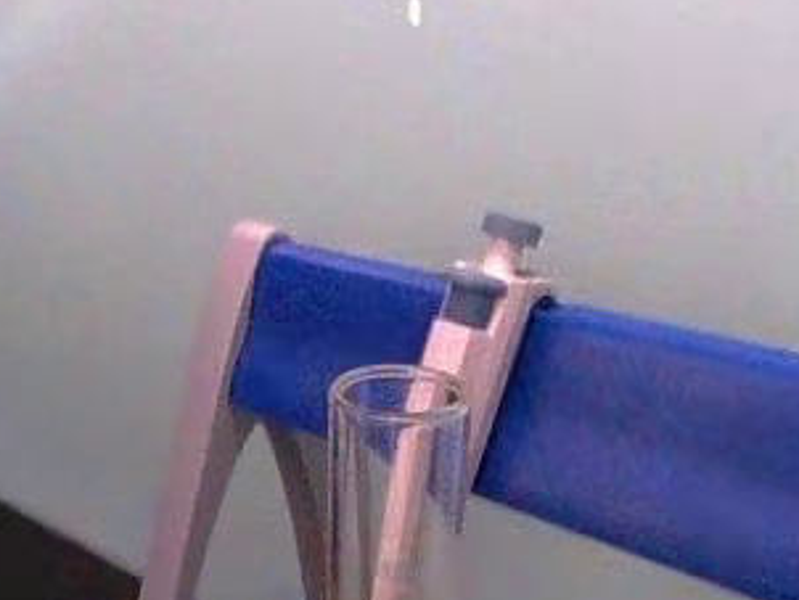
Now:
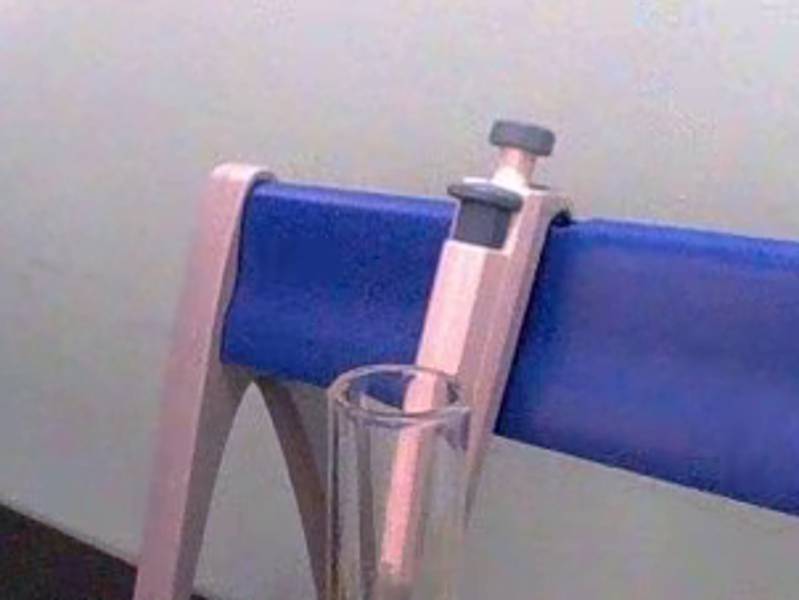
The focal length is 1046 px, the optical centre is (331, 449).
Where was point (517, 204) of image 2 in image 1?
[501, 291]
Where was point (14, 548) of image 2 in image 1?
[27, 555]
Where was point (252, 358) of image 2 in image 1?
[259, 400]
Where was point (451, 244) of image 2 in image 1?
[440, 322]
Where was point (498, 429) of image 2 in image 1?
[476, 489]
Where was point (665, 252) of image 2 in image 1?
[636, 343]
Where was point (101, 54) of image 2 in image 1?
[138, 96]
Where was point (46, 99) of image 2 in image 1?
[83, 133]
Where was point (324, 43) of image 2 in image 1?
[346, 106]
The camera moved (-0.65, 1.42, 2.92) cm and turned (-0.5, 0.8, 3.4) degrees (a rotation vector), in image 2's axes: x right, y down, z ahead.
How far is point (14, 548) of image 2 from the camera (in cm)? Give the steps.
Same point in image 1: (27, 555)
Lens distortion: small
Corrected for the turn = (27, 555) rotated by (0.5, -0.8, -3.4) degrees = (18, 565)
Shift in y = 565 - 548 = 17 px
Pixels from centre = 565 - 449 = 116 px
Depth = (focal length * move down - pixels from centre * move ahead) / shift = (1046 * 1.42 - 116 * 2.92) / 17 = (1485.32 - 338.72) / 17 = 1146.6 / 17 = 67.4 cm
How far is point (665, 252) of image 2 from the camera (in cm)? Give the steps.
Same point in image 1: (636, 343)
Lens distortion: small
Corrected for the turn = (636, 343) rotated by (0.5, -0.8, -3.4) degrees = (613, 317)
Shift in y = 317 - 252 = 65 px
Pixels from centre = 317 - 449 = -132 px
Depth = (focal length * move down - pixels from centre * move ahead) / shift = (1046 * 1.42 - (-132) * 2.92) / 65 = (1485.32 - (-385.44)) / 65 = 1870.76 / 65 = 28.8 cm
